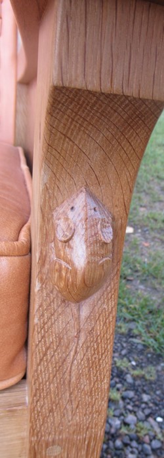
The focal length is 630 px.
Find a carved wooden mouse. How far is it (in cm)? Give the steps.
Pixel: (81, 246)
Endpoints: (76, 301), (85, 188)
Apparent span = sqrt((85 - 76)^2 + (301 - 188)^2) = 113 px
True span ≈ 6.0 cm
Distance = focal length * true span / apparent span = 630 * 6.0 / 113 = 33.5 cm
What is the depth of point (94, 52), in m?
0.298
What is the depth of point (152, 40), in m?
0.302
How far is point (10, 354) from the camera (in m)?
0.365
